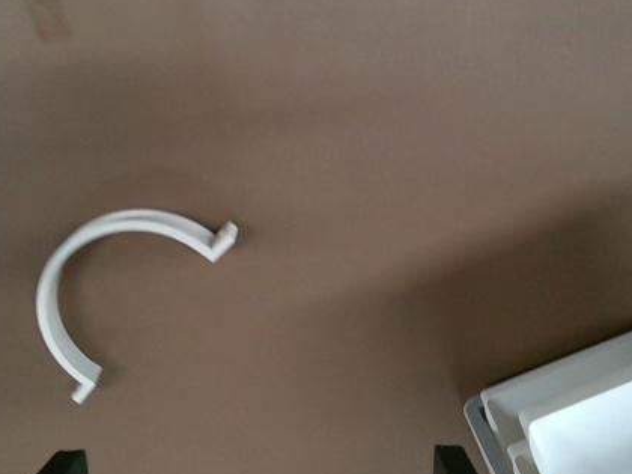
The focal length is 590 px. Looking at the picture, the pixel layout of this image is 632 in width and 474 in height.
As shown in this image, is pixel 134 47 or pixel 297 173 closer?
pixel 134 47

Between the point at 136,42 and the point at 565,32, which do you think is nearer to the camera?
the point at 136,42

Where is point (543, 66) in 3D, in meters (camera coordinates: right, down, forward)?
(0.166, -0.124, 0.429)

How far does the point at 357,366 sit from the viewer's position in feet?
1.675

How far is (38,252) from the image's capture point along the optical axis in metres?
0.444

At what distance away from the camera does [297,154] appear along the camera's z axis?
0.435m

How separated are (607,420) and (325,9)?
374 millimetres

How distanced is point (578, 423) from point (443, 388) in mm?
116

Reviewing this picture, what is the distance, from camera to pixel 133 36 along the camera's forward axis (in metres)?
0.394

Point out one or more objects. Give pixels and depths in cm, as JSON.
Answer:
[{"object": "white C-shaped plastic clip", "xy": [54, 280], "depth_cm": 44.7}]

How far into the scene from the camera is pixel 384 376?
1.696ft

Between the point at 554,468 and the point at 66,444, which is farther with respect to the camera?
the point at 66,444

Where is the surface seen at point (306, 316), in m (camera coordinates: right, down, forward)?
(-0.009, 0.067, 0.487)

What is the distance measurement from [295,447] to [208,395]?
99mm

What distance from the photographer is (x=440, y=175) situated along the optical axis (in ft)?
1.484

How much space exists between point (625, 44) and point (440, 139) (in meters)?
0.149

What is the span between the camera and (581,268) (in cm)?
49.5

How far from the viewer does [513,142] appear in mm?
448
